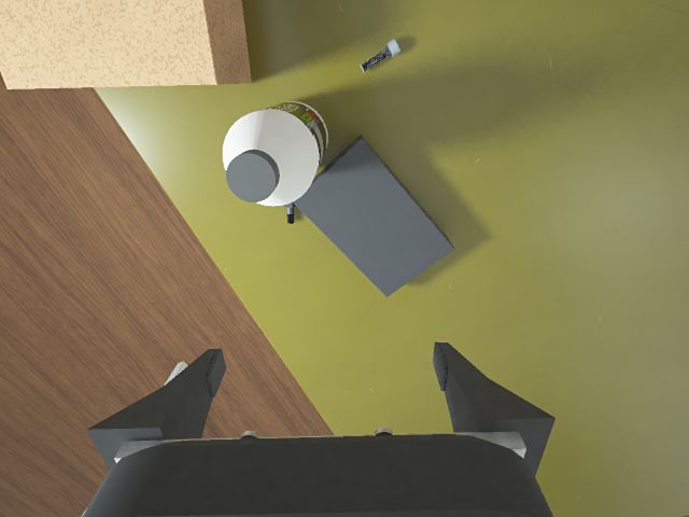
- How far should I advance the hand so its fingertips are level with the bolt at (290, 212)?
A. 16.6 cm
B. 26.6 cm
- B
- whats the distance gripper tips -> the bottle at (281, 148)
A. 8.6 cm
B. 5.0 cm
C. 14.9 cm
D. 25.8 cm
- C
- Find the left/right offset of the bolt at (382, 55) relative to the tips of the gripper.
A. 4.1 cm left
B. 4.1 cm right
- B
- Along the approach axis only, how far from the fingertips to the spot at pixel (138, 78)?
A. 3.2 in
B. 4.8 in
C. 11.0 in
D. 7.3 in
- D
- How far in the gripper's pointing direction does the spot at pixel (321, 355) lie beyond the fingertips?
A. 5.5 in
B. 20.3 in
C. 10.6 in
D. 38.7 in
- C
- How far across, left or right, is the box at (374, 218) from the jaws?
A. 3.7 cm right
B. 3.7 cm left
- A
